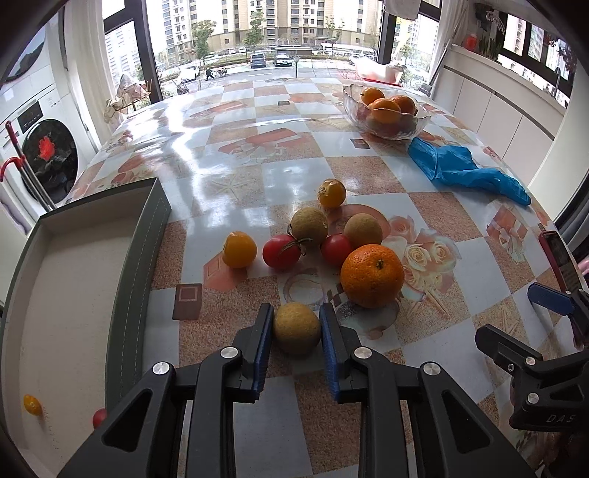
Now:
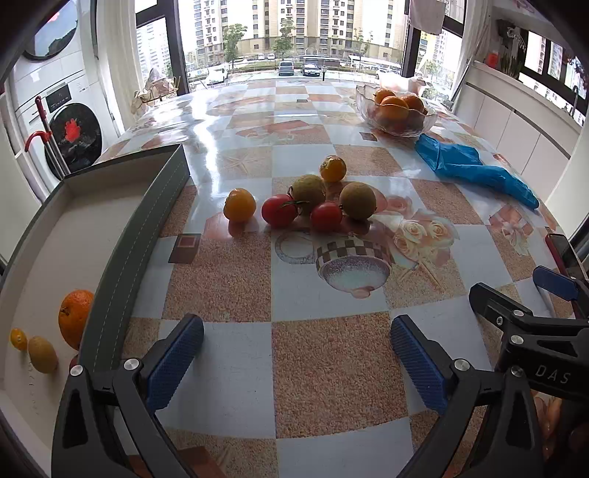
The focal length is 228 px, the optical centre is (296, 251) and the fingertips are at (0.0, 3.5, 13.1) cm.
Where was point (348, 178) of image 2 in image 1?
[347, 200]
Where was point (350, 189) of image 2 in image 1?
[356, 223]
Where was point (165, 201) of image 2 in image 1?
[151, 246]
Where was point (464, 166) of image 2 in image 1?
[460, 172]
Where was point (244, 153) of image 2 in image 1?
[232, 175]
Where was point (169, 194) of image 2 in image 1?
[154, 236]
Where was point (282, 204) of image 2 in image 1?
[284, 247]
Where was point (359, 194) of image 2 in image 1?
[367, 229]
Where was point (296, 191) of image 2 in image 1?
[296, 229]
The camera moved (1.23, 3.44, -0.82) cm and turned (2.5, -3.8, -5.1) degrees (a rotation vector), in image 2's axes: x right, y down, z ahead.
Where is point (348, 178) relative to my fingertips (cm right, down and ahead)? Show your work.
Match in image 1: (347, 200)
Lens distortion: too large to triangulate
Estimated depth ≈ 19.2 cm
Right of the camera ≈ 4.6 cm
Down from the camera ≈ -6.6 cm
Offset = (right, down, depth) - fingertips = (4.6, -6.6, 19.2) - (0.0, 3.5, 13.1) = (4.6, -10.1, 6.1) cm
Is that point where the fingertips would close? no
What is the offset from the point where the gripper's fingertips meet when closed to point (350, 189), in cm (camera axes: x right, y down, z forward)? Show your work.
Match in image 1: (356, 223)
Lens distortion: small
With the camera's turn undone = (356, 223) rotated by (-2.5, 3.8, 5.1) degrees = (374, 239)
Parallax in y = 239 - 189 = 50 px
Pixels from centre = 239 - 251 = -12 px
Depth = (focal length × move down - pixels from centre × move ahead) / parallax = (228 × 3.44 - (-12) × (-0.82)) / 50 = (784.32 - 9.84) / 50 = 774.48 / 50 = 15.5 cm
Right of the camera ≈ 3.8 cm
Down from the camera ≈ -4.5 cm
Offset = (right, down, depth) - fingertips = (3.8, -4.5, 15.5) - (0.0, 3.5, 13.1) = (3.8, -8.0, 2.4) cm
Is that point where the fingertips would close? no
